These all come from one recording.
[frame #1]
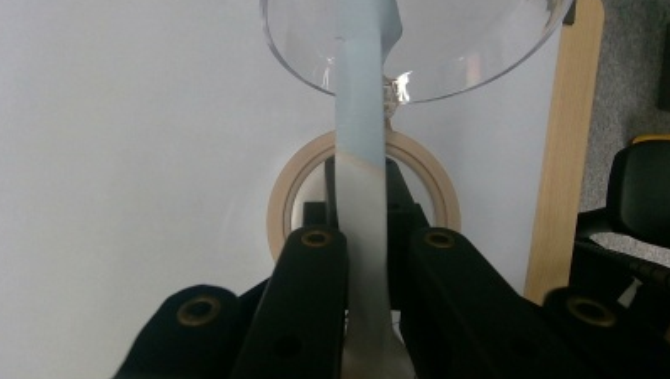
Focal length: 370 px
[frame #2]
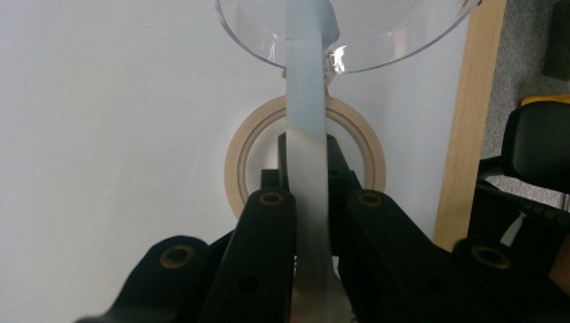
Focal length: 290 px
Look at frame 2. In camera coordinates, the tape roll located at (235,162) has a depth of 5.4 in.
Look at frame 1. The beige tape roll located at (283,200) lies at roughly 5.7 in from the camera.
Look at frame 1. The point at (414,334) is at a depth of 3.0 in.
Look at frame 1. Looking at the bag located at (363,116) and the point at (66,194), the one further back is the point at (66,194).
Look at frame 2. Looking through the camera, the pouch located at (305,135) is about 3.5 in away.
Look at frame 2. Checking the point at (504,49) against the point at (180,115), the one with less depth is the point at (180,115).
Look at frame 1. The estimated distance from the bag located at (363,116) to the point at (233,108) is 6.7 in.
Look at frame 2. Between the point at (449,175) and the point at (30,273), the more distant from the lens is the point at (449,175).
